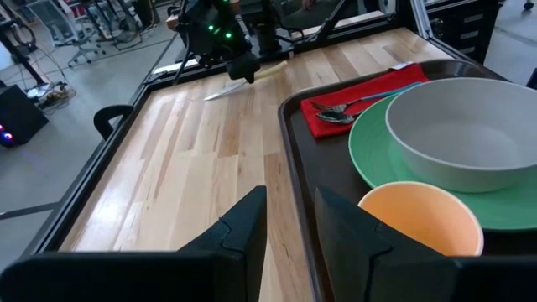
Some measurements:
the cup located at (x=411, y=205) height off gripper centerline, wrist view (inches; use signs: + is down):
+2.8
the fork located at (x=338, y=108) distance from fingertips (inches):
16.0
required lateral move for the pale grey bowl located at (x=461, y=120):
right
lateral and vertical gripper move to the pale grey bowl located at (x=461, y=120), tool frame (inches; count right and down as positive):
(+10.0, +1.1)
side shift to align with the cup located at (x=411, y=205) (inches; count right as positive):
+4.6
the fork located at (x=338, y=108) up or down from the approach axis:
down
